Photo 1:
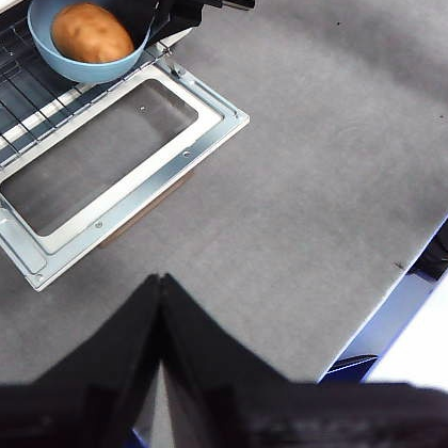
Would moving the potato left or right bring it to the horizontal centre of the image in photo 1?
Right.
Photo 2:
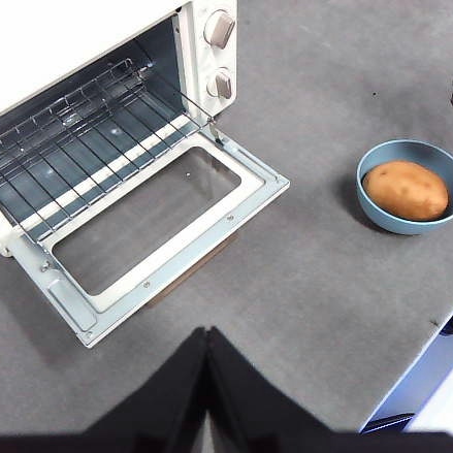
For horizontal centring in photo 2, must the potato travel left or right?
Left.
